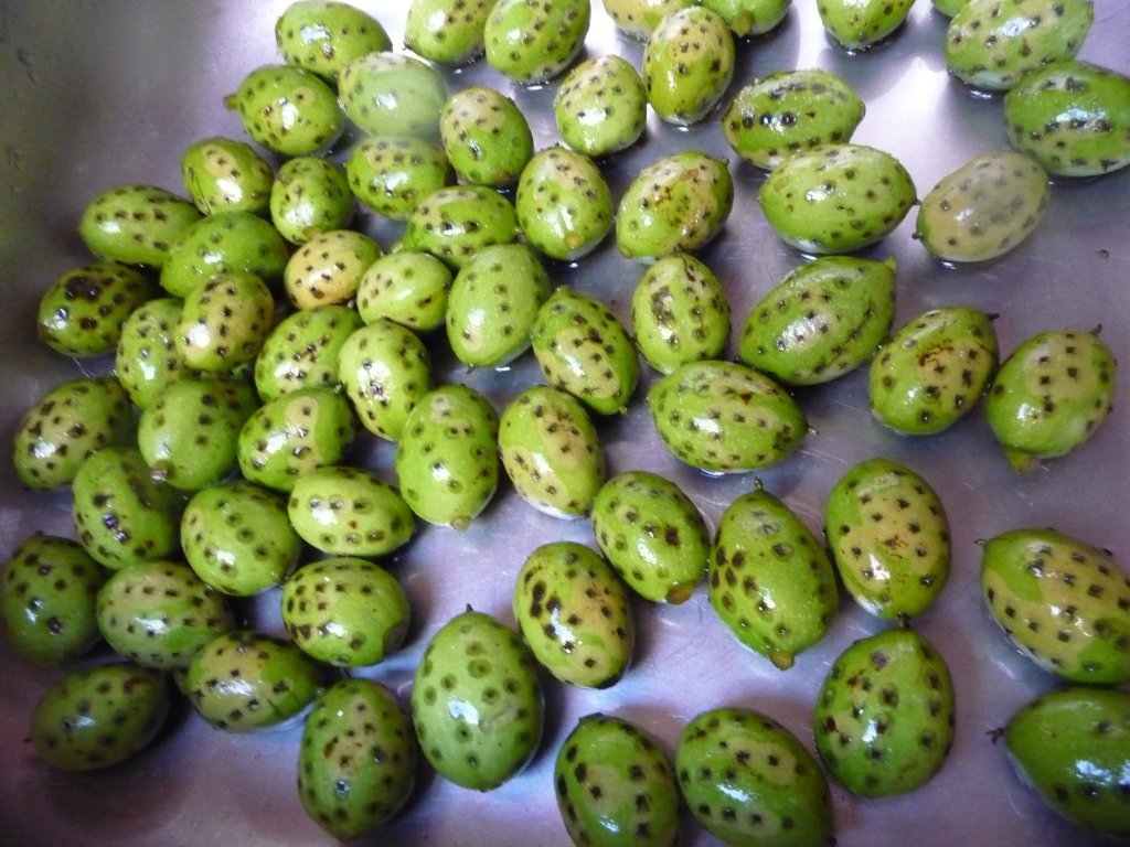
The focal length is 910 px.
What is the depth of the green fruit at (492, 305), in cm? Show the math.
Opposite edges: (498, 245), (498, 367)
True span ≈ 4.1 cm
Apparent span = 367 - 245 = 122 px
Depth = focal length · true span / apparent span = 910 · 4.1 / 122 = 30.6 cm
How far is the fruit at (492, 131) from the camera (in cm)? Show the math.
Opposite edges: (486, 87), (486, 186)
True span ≈ 3.7 cm
Apparent span = 186 - 87 = 99 px
Depth = focal length · true span / apparent span = 910 · 3.7 / 99 = 34.0 cm
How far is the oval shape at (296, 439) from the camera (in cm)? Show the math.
Opposite edges: (241, 469), (350, 405)
True span ≈ 4.1 cm
Apparent span = √((350 - 241)² + (469 - 405)²) = 126 px
Depth = focal length · true span / apparent span = 910 · 4.1 / 126 = 29.6 cm
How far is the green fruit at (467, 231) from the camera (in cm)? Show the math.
Opposite edges: (406, 227), (518, 227)
True span ≈ 3.9 cm
Apparent span = 518 - 406 = 112 px
Depth = focal length · true span / apparent span = 910 · 3.9 / 112 = 31.7 cm
